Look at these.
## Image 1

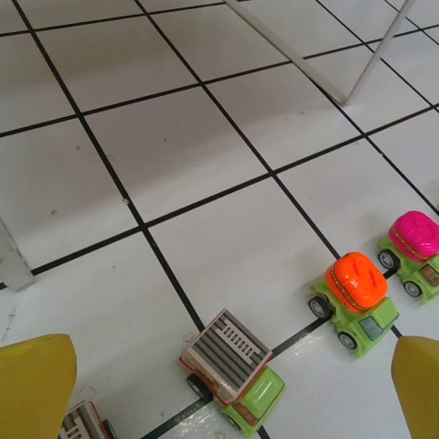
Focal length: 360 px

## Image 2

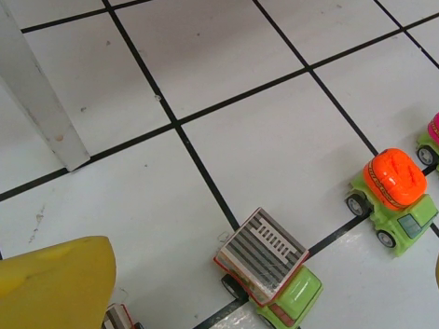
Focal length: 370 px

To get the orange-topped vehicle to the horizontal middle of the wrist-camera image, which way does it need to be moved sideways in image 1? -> Left
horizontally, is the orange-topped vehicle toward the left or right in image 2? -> Right
